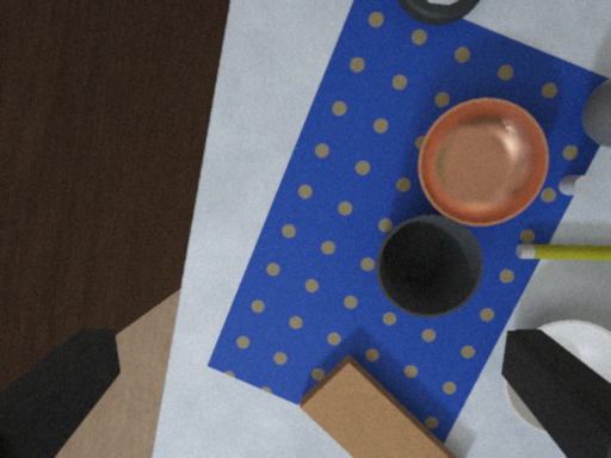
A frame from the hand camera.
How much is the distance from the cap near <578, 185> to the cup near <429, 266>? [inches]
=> Approximately 6.2in
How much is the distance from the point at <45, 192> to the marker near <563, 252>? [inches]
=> Approximately 26.6in
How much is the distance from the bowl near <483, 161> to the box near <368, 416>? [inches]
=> Approximately 11.6in
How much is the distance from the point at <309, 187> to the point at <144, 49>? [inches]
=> Approximately 22.0in
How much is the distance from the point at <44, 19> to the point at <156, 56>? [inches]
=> Approximately 12.2in
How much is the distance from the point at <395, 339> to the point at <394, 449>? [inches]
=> Approximately 4.6in
